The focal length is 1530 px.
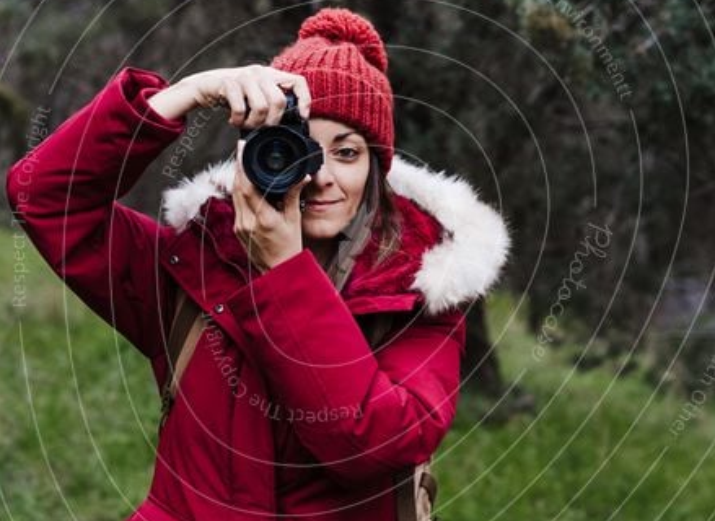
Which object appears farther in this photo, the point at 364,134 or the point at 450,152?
the point at 450,152

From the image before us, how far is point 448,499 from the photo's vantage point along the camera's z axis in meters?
7.71

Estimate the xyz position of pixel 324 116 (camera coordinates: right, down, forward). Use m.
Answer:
(-0.07, -0.29, 3.08)

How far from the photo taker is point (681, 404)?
34.0 feet

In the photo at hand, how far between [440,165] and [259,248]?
4.88 meters

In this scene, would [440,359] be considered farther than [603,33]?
No

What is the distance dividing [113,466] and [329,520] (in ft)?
17.0

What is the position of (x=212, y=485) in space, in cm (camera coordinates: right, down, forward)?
(-28, 44, 295)

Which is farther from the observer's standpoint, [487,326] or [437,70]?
[487,326]

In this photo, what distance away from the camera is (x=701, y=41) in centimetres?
632

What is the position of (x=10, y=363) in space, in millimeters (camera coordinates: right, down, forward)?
(-2072, 618, 9129)

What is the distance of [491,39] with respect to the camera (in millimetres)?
7513

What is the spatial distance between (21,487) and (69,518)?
0.35m

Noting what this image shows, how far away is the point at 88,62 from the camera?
11.0 metres

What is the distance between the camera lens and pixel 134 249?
124 inches

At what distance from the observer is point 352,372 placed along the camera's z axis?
2.79 meters

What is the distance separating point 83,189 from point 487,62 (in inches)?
195

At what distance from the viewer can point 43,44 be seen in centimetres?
1088

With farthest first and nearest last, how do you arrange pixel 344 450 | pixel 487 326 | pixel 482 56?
pixel 487 326 > pixel 482 56 > pixel 344 450

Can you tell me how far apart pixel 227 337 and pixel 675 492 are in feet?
19.7

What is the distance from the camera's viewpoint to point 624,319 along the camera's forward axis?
8.81 metres

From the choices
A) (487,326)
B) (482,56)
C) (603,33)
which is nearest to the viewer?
(603,33)

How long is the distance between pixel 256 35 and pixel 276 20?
158 millimetres
